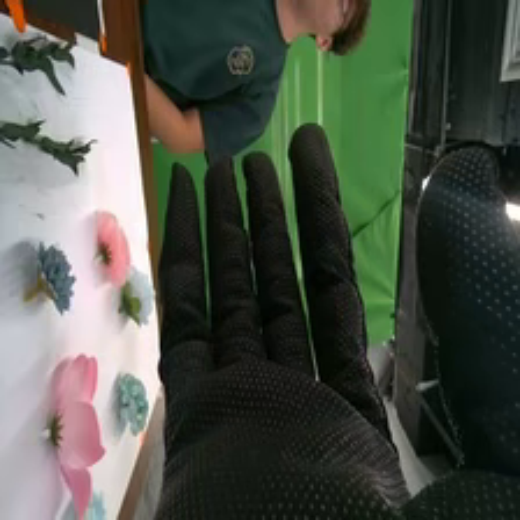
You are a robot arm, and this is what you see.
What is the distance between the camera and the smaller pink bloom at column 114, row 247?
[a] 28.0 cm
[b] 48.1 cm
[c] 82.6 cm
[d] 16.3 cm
[a]

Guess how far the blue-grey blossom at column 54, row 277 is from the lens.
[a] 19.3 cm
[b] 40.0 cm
[a]

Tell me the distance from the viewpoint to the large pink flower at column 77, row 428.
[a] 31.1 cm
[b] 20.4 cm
[b]

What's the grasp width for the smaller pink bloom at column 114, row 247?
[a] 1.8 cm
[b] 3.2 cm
[b]

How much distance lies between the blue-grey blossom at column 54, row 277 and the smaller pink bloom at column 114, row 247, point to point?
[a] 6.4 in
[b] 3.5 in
[b]

